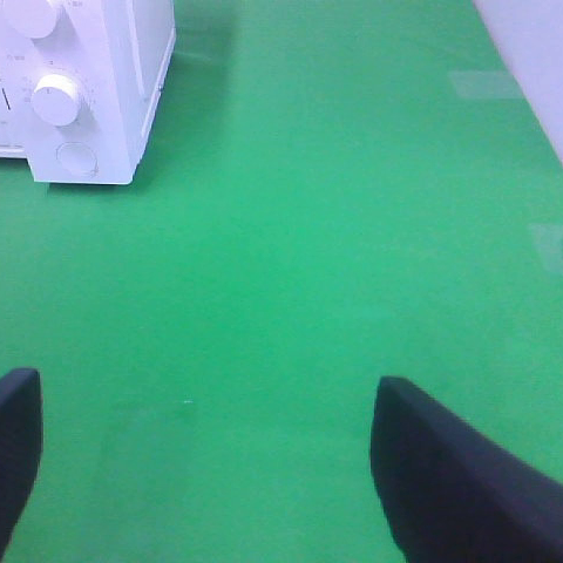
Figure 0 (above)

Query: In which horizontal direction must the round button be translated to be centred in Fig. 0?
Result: Right
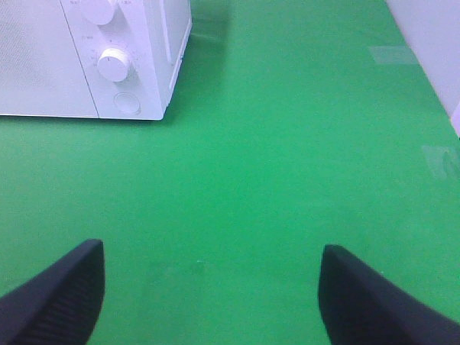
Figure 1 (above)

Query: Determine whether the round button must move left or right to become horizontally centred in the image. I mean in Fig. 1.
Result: Right
